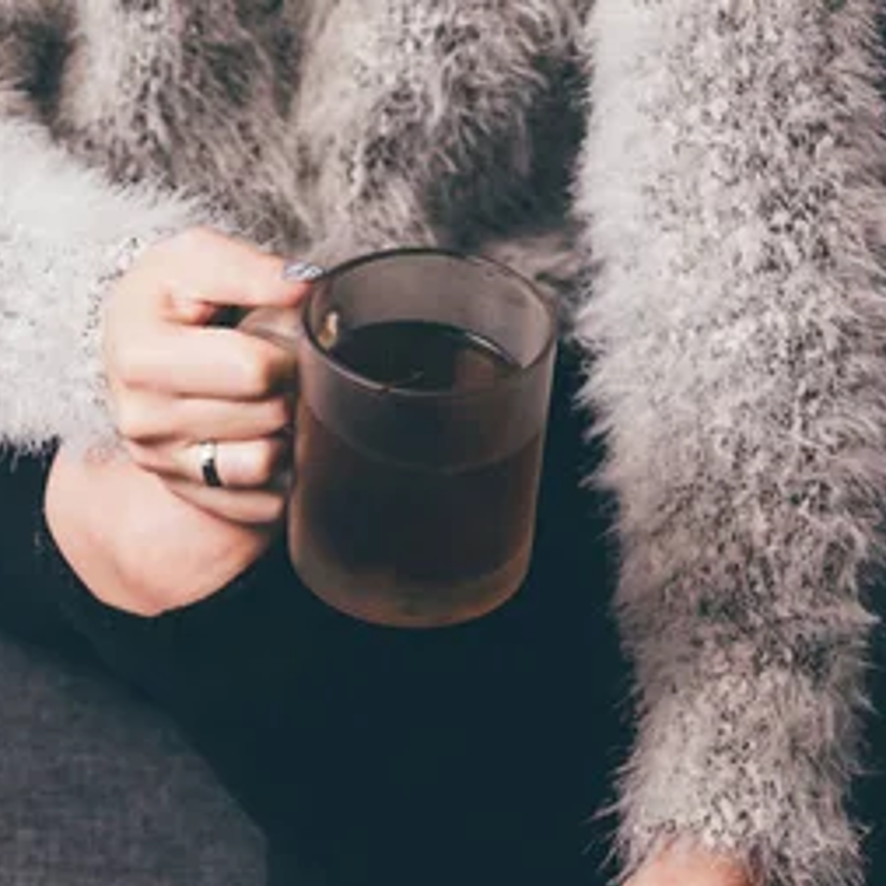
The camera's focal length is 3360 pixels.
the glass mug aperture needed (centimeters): 7.2
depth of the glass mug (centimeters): 95.5
